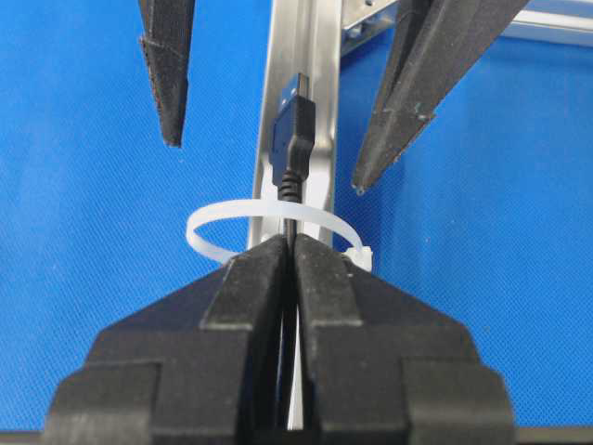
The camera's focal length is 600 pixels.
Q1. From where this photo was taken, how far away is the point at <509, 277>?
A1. 241 mm

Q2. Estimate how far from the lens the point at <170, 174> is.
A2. 249 mm

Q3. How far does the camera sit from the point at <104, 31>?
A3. 279 mm

